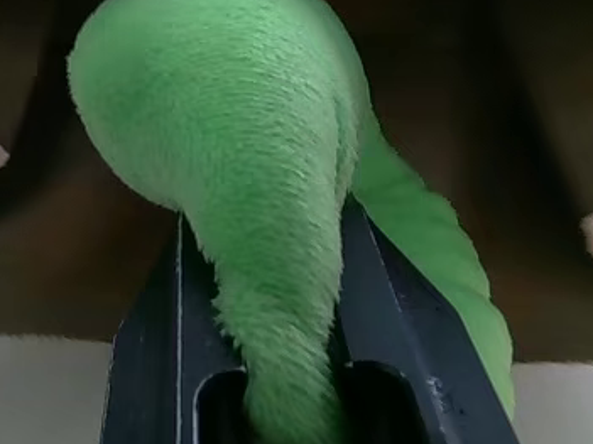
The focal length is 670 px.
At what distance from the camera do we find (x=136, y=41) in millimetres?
74

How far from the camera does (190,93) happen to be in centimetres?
6.9

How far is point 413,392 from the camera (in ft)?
0.19

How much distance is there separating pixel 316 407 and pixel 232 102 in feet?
0.10

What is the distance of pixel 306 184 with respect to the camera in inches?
2.59

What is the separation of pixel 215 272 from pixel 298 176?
13 mm

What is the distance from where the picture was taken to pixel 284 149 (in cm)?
6.6

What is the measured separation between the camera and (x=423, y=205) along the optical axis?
120 millimetres

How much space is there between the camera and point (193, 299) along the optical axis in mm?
65

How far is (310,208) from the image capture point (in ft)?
0.21

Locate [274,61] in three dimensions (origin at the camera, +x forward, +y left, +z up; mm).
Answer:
(71, 2, 17)

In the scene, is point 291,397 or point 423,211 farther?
point 423,211

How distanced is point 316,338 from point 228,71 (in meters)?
0.03

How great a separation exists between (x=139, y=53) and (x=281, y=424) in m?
0.04

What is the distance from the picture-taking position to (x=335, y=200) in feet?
0.24

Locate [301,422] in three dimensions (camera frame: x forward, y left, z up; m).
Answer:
(0.061, 0.000, -0.017)

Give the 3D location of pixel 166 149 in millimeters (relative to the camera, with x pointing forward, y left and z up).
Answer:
(71, 14, 8)
